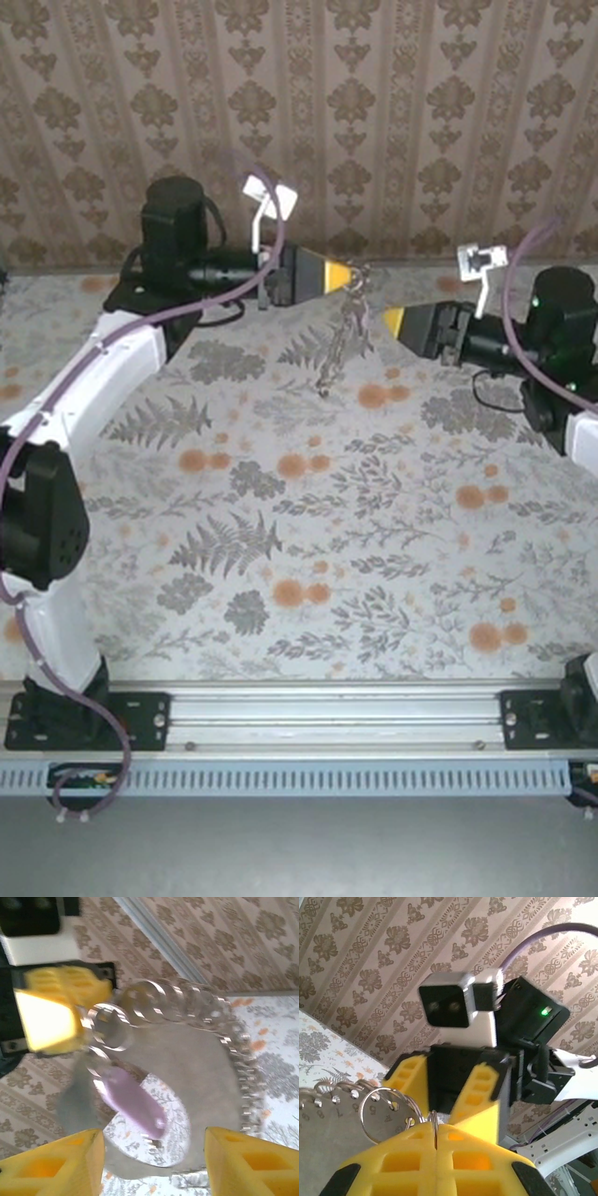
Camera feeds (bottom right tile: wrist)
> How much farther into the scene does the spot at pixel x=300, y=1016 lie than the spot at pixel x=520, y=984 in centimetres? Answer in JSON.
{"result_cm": 33.6}
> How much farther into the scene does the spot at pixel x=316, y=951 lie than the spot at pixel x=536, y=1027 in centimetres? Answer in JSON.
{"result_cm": 35.2}
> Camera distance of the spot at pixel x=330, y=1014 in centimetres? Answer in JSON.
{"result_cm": 70.0}
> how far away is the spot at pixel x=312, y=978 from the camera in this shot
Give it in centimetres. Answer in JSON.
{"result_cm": 64.8}
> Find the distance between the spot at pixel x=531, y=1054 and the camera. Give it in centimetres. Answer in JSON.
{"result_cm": 28.5}
